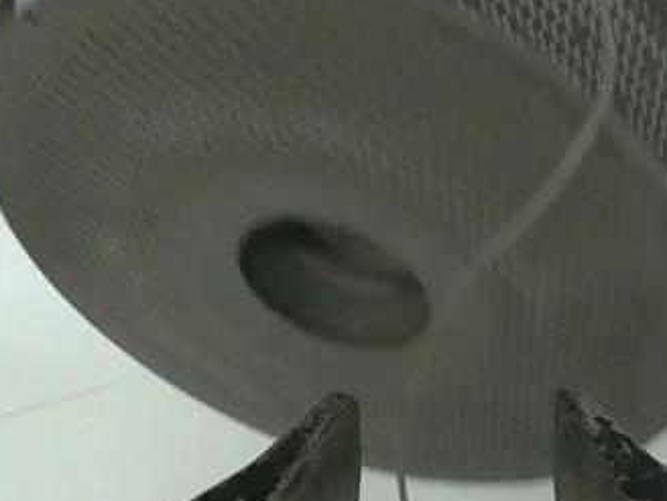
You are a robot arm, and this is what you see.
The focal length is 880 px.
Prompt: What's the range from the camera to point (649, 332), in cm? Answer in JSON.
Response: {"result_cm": 20.4}

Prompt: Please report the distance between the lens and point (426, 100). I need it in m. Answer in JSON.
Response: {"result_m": 0.176}

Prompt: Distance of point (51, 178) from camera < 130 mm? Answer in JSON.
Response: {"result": false}

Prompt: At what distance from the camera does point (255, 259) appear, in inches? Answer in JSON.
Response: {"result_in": 9.7}

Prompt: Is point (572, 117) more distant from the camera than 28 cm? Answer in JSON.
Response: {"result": false}

